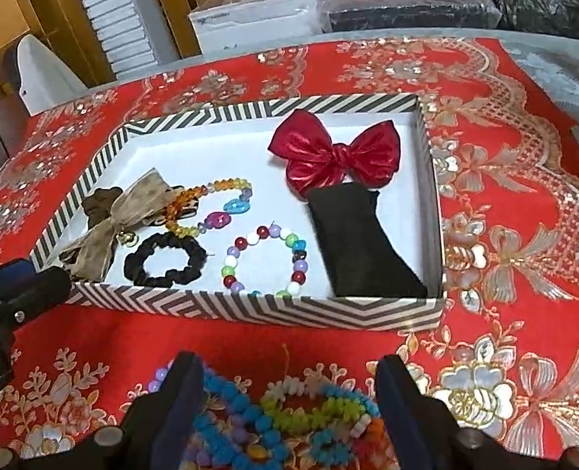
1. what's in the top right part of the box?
a shiny dark red bow
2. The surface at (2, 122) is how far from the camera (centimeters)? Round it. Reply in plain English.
Along the camera's viewing axis, the surface at (2, 122) is 112 cm out.
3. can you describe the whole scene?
a shallow striped box sits on a table covered with a red and gold floral cloth, holding a couple of bows, some bracelets and a piece of black fabric. more colorful beaded strands lie in front of it, near the dark gripper fingers at the bottom. some plastic containers are partly visible in the background.
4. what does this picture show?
a white box with striped edges holding bows and beaded bracelets, on a red floral tablecloth with more beads in front of it.
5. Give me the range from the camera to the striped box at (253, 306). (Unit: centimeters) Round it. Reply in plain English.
The depth at the striped box at (253, 306) is 22 cm.
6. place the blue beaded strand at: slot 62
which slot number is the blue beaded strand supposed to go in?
slot 62
